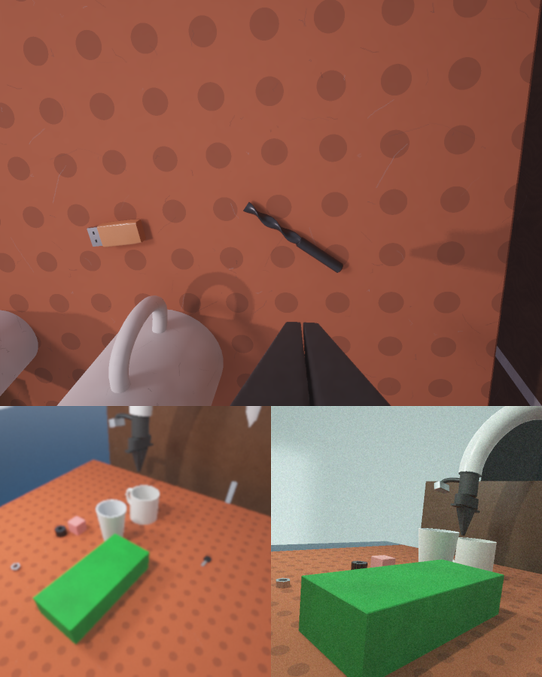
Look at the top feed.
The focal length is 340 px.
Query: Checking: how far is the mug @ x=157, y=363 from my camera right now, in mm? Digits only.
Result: 207
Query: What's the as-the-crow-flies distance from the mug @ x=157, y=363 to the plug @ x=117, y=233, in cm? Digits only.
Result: 8.9
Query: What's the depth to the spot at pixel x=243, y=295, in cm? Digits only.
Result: 24.2
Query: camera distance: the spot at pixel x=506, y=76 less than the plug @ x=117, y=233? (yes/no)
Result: yes
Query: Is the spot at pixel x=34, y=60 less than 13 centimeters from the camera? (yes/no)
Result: no
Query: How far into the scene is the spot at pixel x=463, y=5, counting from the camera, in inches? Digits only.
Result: 6.9
